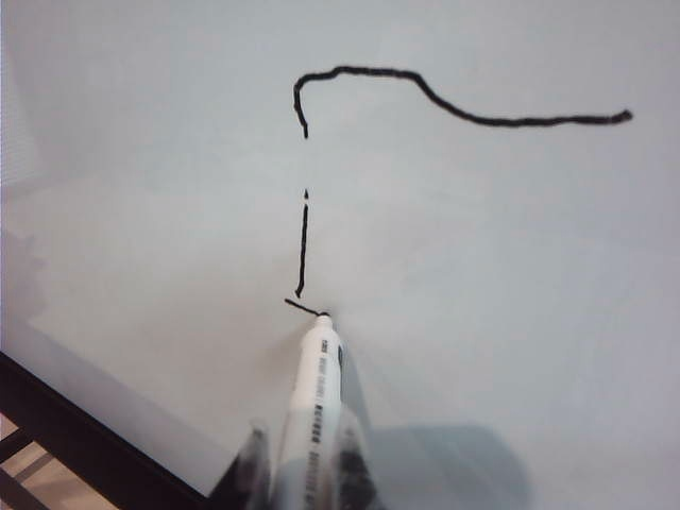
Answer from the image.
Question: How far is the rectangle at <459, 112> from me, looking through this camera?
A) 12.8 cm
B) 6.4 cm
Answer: A

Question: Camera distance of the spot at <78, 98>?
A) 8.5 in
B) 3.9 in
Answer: A

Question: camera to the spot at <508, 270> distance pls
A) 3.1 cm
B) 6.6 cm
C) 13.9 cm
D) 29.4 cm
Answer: C

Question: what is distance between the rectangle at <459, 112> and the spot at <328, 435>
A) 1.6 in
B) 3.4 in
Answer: B

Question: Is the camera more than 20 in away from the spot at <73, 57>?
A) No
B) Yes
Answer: A

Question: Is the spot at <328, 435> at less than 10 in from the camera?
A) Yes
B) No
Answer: A

